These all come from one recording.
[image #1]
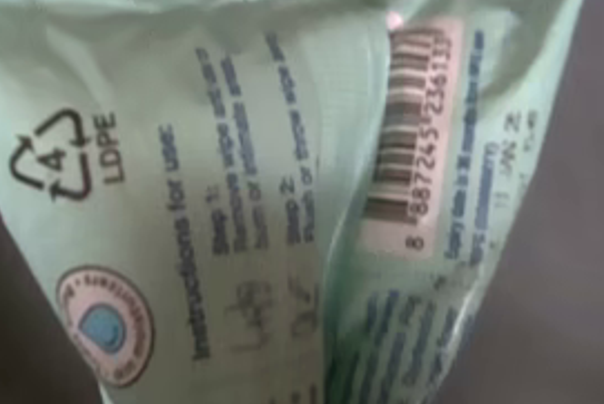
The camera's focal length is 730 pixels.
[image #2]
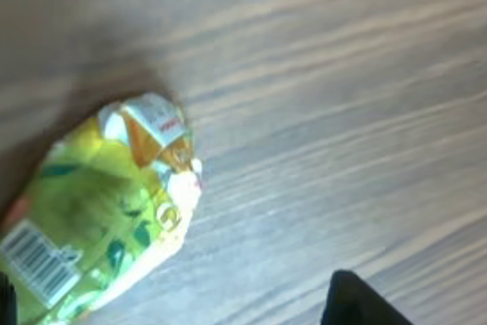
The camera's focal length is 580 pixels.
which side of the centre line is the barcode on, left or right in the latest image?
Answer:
Left.
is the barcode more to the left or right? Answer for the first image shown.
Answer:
Right.
